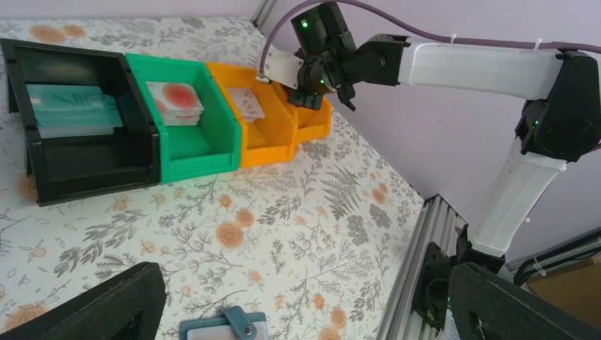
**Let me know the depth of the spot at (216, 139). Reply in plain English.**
Along the camera's viewing axis, the spot at (216, 139) is 483 mm out.

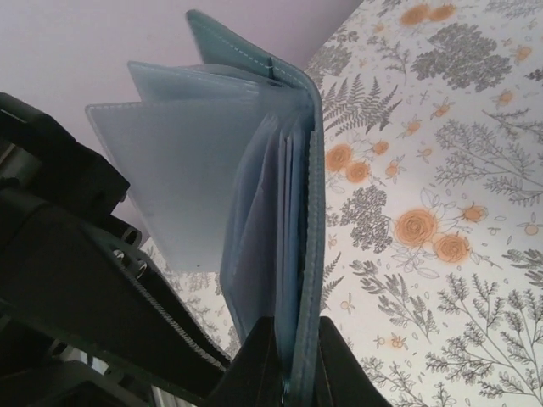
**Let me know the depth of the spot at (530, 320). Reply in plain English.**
Along the camera's viewing axis, the spot at (530, 320) is 263 mm out.

